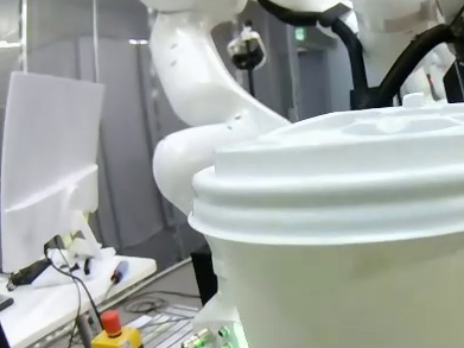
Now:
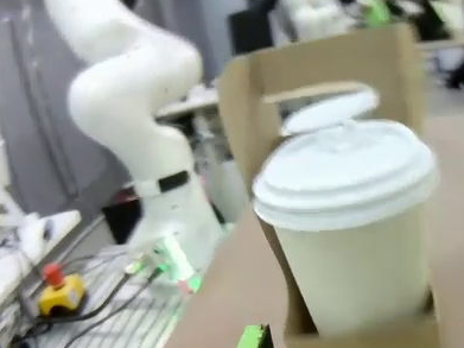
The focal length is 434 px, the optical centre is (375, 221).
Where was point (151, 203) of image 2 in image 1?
[223, 285]
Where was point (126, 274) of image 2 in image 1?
out of view
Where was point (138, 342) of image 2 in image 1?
out of view
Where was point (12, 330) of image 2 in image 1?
out of view
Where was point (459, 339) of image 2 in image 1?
out of view
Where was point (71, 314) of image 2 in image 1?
out of view
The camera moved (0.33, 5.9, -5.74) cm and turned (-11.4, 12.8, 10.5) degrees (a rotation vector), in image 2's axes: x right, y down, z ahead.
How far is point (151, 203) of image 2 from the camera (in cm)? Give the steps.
In image 1: (223, 285)
Lens distortion: too large to triangulate
Depth ≈ 66.3 cm
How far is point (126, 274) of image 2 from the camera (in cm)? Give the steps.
In image 1: out of view, so can't triangulate
Depth ≈ 64.9 cm
